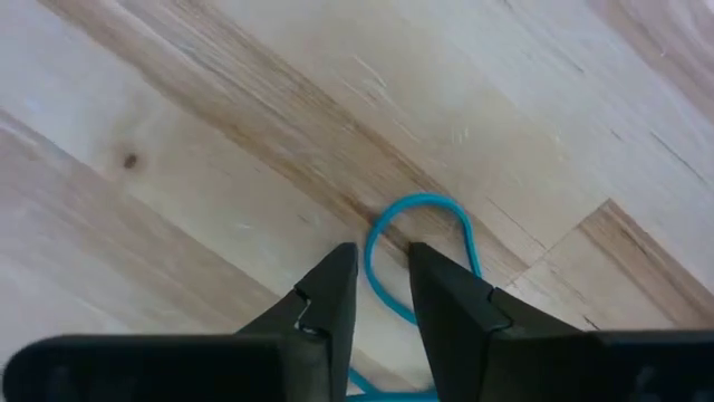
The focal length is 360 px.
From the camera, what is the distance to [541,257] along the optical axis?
0.100m

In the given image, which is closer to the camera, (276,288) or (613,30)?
(613,30)

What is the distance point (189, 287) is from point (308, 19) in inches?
3.19

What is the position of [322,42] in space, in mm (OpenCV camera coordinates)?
(-7, -36, 83)

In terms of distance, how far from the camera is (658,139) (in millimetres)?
88

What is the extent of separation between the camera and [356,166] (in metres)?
0.093

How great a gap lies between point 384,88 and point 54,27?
0.078 metres

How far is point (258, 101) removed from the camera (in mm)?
88

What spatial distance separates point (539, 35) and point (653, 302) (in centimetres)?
8.4

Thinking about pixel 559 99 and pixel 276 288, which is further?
pixel 276 288

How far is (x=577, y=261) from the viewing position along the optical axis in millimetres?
101

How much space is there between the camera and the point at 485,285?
7.8 cm

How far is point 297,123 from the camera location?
90 mm

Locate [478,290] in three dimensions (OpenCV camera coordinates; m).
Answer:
(0.025, 0.019, 0.075)

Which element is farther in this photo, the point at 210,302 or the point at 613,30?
the point at 210,302

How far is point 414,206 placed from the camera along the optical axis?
9.6 cm

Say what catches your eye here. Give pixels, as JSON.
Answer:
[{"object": "thin blue rubber band", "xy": [415, 228]}]

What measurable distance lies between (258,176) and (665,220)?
4.27 inches
